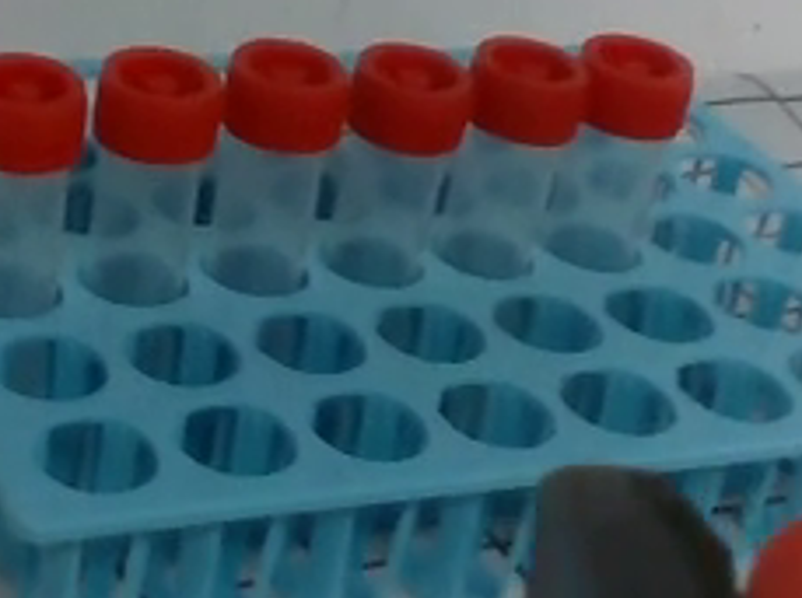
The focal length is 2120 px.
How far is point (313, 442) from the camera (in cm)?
49.0
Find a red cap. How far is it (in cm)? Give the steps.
Location: (159, 110)
Endpoints: (96, 104), (222, 104)
Span in the image = 222 - 96 = 126 px
Actual span ~ 3.0 cm
Distance = focal length * actual span / span in the image = 2120 * 3.0 / 126 = 50.5 cm
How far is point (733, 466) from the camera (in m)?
0.536
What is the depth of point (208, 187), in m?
0.552
